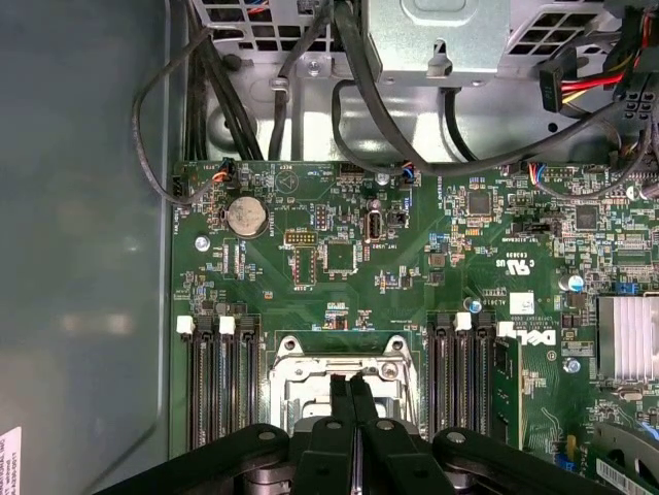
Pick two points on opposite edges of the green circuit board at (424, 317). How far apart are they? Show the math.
Real span ≈ 23.0 cm
Endpoints: (171, 312), (597, 321)
Span in pixels = √((597 - 171)² + (321 - 312)²) = 426 px
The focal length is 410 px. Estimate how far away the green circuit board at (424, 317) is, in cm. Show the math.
Distance = focal length · real span / span in pixels = 410 · 23.0 / 426 = 22.1 cm
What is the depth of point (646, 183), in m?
0.22
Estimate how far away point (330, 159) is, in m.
0.23
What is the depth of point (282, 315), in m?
0.22
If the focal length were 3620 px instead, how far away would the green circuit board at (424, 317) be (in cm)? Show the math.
Distance = focal length · real span / span in pixels = 3620 · 23.0 / 426 = 195.4 cm
